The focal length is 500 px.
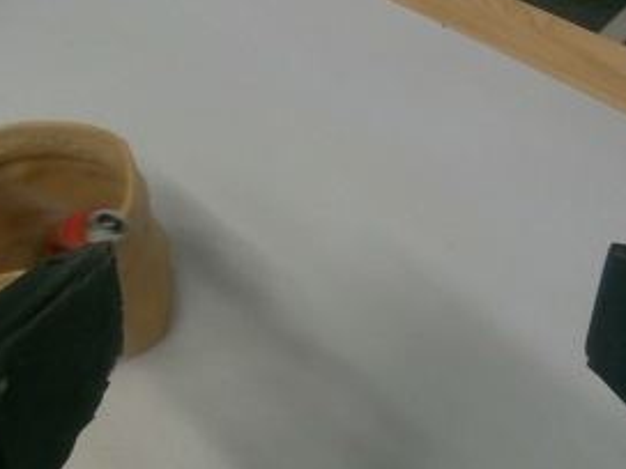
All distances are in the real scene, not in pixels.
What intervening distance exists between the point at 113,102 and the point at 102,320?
0.256 meters

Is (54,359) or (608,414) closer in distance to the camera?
(54,359)

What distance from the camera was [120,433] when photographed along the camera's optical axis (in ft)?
0.644

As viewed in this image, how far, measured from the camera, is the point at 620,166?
27.9 cm

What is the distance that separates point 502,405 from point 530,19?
1.025ft

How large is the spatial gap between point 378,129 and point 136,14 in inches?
7.74

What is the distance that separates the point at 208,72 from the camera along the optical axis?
316mm

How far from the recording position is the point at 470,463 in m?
0.193

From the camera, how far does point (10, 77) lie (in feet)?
1.023

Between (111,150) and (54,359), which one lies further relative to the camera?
(111,150)

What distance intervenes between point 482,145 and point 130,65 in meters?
0.224

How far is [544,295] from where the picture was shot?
0.234 meters

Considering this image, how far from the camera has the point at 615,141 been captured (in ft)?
0.950

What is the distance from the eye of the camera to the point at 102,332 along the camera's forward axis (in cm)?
7.8

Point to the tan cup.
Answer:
(65, 208)

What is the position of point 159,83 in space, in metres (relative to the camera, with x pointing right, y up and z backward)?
(-0.095, 0.094, -0.310)

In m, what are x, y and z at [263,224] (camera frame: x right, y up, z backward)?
(-0.025, 0.005, -0.253)

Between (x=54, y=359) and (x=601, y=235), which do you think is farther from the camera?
(x=601, y=235)
